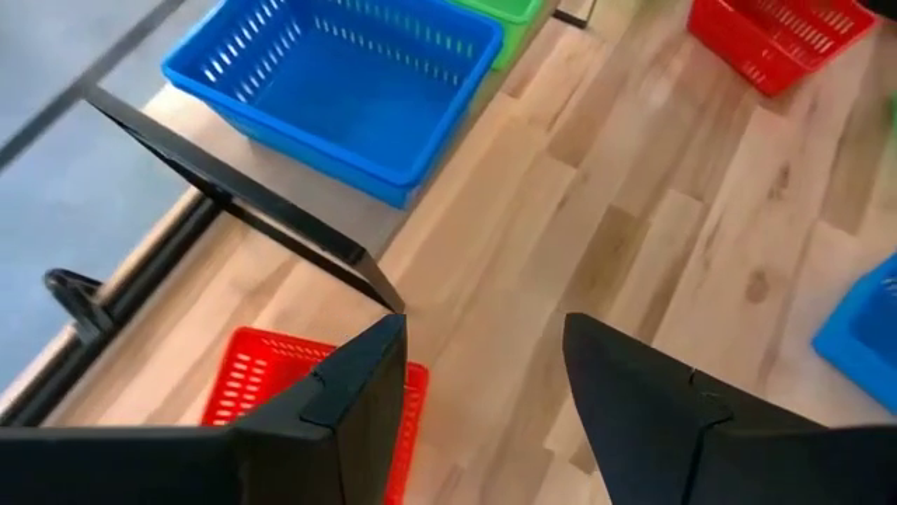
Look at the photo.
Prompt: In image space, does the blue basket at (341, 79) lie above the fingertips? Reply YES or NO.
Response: YES

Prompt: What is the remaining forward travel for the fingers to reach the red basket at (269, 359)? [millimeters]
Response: Approximately 233 mm

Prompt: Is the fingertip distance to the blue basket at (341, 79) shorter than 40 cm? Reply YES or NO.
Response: YES

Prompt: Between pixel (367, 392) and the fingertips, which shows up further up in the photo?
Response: The fingertips

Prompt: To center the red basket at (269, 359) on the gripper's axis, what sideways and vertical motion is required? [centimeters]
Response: 16.5 cm left, then 15.7 cm down

